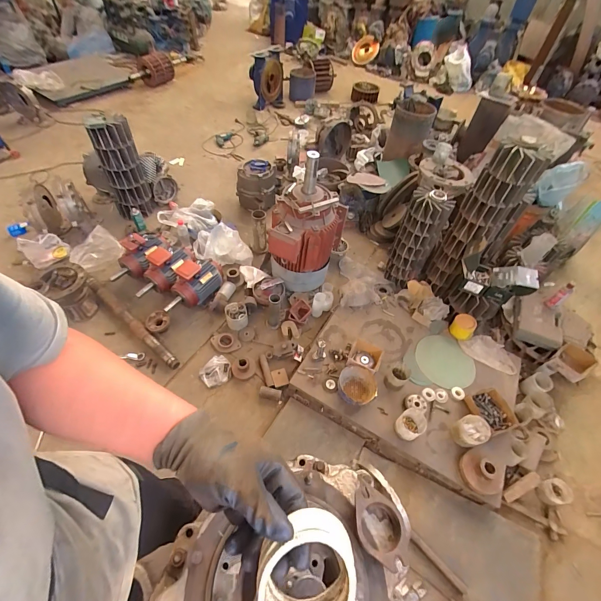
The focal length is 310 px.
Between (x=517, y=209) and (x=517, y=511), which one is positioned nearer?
(x=517, y=511)

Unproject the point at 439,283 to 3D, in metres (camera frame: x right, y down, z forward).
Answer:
(0.834, -0.103, 1.874)

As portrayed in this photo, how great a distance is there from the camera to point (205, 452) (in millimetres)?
307

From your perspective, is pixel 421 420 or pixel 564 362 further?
pixel 564 362

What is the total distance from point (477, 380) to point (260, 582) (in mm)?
1517

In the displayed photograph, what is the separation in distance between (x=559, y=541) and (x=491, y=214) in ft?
4.541

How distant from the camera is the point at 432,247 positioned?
1727 mm

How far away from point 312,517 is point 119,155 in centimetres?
208.1

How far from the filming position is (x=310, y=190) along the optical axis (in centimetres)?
151.8

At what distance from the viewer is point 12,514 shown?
0.850 feet

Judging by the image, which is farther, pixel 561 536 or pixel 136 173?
pixel 136 173

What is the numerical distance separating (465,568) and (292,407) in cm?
84.3

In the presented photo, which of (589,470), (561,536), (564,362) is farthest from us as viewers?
(564,362)

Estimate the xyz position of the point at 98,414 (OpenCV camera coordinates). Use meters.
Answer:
(-0.215, 0.122, 0.333)

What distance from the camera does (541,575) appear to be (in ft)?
3.892

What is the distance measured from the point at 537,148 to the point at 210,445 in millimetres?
1655

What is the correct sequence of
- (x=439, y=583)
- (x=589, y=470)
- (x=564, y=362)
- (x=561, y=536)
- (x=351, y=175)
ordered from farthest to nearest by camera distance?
(x=351, y=175), (x=564, y=362), (x=589, y=470), (x=561, y=536), (x=439, y=583)

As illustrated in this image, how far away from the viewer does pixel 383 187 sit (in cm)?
225.1

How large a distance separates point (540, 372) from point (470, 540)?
896 millimetres

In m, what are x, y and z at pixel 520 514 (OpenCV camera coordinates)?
(0.886, 0.865, 1.260)

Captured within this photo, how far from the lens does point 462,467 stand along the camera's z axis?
124.5 centimetres

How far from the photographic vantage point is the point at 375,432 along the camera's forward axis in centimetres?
137.6

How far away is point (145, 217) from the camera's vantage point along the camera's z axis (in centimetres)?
199.6
